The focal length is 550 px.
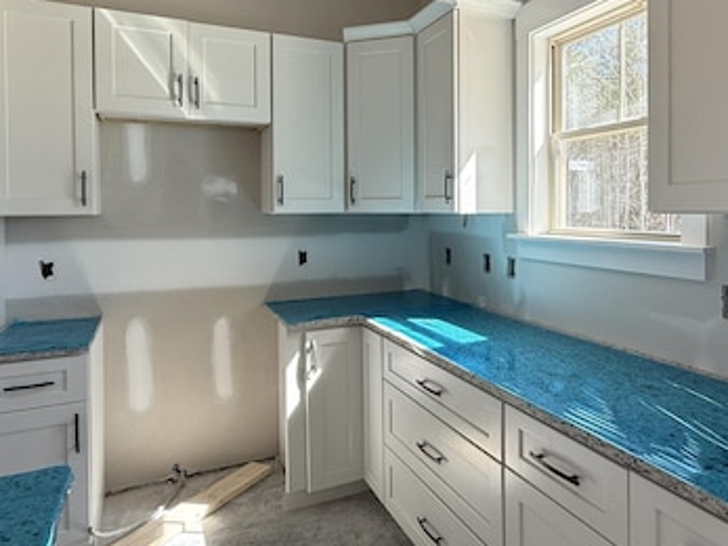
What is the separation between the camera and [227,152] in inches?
120

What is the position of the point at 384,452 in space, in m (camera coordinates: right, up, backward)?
(0.12, -0.79, -2.60)

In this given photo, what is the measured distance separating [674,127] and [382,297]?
2.16 meters

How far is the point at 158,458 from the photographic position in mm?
3153

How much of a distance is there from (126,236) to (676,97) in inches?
102

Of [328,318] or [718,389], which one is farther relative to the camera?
[328,318]

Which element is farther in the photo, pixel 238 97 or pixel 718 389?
pixel 238 97

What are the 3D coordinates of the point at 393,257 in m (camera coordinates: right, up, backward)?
(0.20, 0.11, -3.41)

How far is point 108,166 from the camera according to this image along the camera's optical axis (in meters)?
2.89

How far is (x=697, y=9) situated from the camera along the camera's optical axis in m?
1.17

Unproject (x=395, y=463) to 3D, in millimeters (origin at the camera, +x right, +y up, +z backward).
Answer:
(159, -802, -2499)

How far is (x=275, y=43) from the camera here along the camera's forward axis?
2756 mm

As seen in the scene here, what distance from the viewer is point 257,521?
276 centimetres

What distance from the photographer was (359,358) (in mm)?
2781

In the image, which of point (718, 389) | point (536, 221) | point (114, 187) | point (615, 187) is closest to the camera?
point (718, 389)

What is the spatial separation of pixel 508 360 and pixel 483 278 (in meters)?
0.97

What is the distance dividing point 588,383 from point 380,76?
1.85m

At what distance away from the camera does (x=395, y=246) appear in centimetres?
341

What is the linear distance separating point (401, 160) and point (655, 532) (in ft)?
6.52

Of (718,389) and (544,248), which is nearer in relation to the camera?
(718,389)

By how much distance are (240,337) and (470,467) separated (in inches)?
67.0

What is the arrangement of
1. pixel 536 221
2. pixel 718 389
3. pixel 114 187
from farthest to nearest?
pixel 114 187 > pixel 536 221 > pixel 718 389

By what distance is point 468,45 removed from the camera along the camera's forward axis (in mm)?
2308
